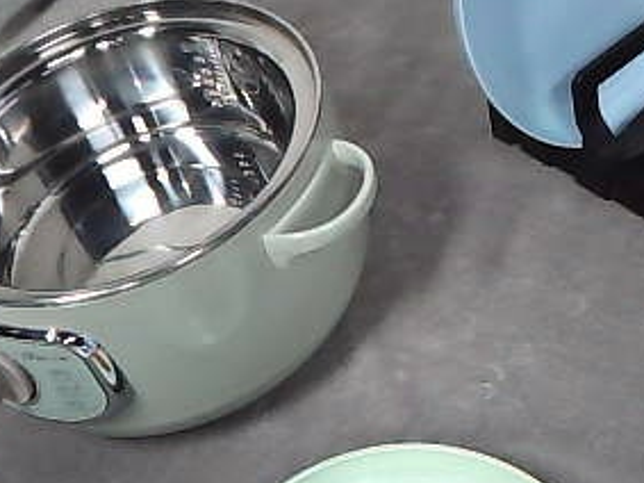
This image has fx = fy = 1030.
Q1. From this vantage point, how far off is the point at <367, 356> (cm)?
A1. Depth: 58.2 centimetres.

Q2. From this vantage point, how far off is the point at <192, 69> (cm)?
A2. Depth: 62.2 centimetres.

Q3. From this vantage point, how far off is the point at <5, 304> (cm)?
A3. Depth: 48.6 centimetres.

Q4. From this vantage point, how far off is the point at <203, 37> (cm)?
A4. Depth: 60.5 centimetres.

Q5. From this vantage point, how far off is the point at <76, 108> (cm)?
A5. Depth: 63.6 centimetres.

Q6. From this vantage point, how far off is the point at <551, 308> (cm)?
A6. Depth: 57.7 centimetres.

